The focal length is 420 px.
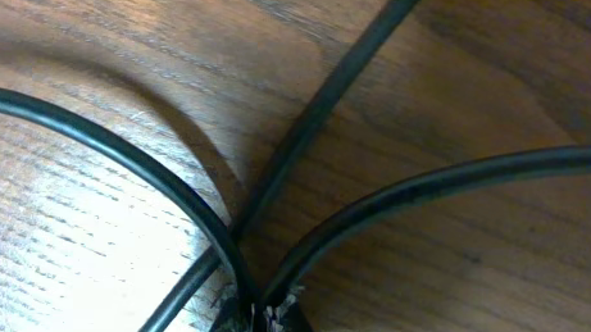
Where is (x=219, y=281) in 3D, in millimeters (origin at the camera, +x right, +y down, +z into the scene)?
(-18, 27, 95)

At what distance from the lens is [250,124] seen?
3.52 inches

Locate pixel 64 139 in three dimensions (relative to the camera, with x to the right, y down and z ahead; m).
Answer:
(-0.052, -0.006, 0.089)

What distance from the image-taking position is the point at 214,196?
0.09m

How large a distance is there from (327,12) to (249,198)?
0.137ft

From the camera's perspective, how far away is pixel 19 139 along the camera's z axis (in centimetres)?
8.9

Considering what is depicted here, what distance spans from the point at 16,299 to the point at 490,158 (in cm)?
11.5

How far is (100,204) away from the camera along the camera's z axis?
0.300 ft

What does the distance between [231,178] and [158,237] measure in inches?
0.88

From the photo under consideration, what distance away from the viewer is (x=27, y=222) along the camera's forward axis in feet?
0.30

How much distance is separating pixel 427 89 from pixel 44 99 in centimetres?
8.2

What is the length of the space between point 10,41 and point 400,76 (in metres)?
0.08

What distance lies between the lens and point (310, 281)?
0.312ft

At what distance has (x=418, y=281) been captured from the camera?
9.5 centimetres

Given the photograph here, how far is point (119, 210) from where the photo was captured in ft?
0.30

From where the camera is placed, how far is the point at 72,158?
9.0 centimetres

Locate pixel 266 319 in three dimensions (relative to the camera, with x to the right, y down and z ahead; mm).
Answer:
(-6, 33, 88)

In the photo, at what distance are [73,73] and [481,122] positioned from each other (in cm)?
8.7
